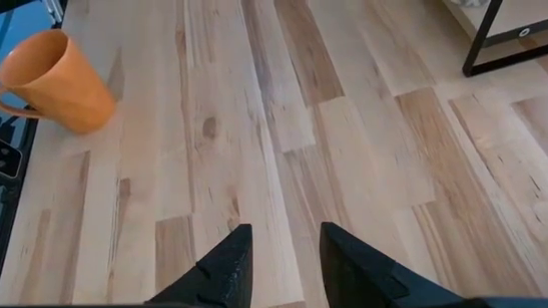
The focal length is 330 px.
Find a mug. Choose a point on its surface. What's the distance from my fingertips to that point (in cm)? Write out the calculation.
Where the fingertips would meet: pixel (287, 236), depth ≈ 10.9 cm
Mug: pixel (48, 74), depth ≈ 33.3 cm
Forward = object depth − fingertip depth = 33.3 − 10.9 = 22.4 cm
Right of the fingertips ≈ -22.5 cm
Down from the fingertips ≈ -12.8 cm
Total distance = √(forward² + right² + down²) = √(22.4² + (-22.5)² + (-12.8)²) = 34.2 cm
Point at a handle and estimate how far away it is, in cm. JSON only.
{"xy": [13, 110], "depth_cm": 39.0}
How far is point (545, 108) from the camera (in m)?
0.286
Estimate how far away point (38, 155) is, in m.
0.422
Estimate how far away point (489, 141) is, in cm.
28.5
